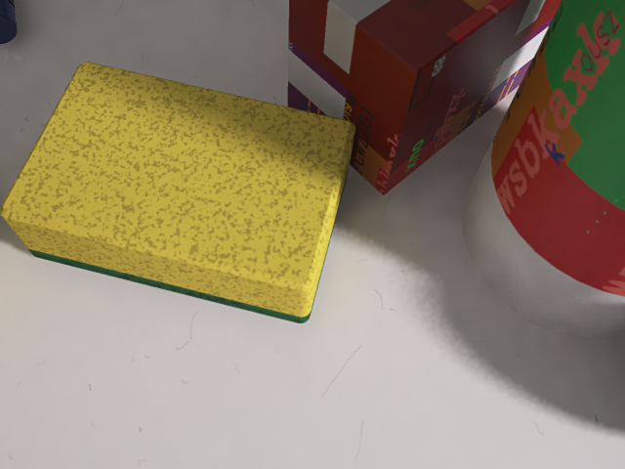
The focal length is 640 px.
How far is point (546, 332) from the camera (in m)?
0.235
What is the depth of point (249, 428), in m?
0.215
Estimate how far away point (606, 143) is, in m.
0.157
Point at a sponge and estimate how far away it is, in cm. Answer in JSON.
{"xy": [185, 190], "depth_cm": 21.7}
